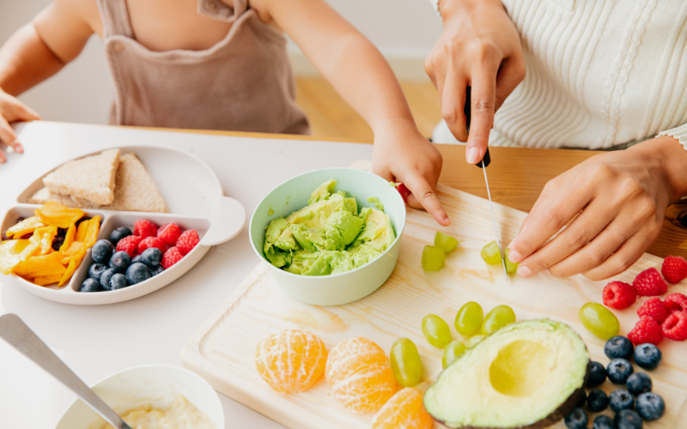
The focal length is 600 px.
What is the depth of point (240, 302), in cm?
38.6
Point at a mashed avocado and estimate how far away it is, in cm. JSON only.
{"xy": [329, 235], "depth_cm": 37.8}
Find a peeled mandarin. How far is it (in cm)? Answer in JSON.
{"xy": [360, 375], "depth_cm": 32.0}
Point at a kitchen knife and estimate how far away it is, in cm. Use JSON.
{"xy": [486, 181], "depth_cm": 38.7}
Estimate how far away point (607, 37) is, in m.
0.435
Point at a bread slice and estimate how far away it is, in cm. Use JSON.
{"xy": [87, 178], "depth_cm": 46.7}
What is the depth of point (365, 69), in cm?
50.8
